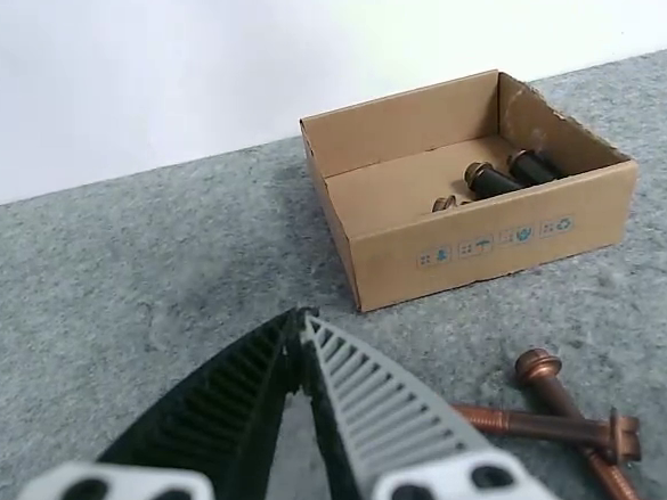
Relative to the camera, the point at [95, 213] sits at a depth of 41 cm.
The estimated distance from the loose bolts near [535, 423] to the cardboard box near [465, 246] is 9 cm.
Judging by eye, the point at [555, 5] is 42 cm from the camera.
Relative to the camera, the white wall near [135, 59] sits at a depth of 40 cm.
Depth-wise, of the loose bolts near [535, 423] and the cardboard box near [465, 246], the nearer is the loose bolts.
From the lens, the point at [444, 316] is about 27 cm away.
Going straight from the point at [444, 316] to the white wall near [135, 59] covers 31 cm.
From the viewpoint of this photo, the point at [590, 97] is 42 cm away.
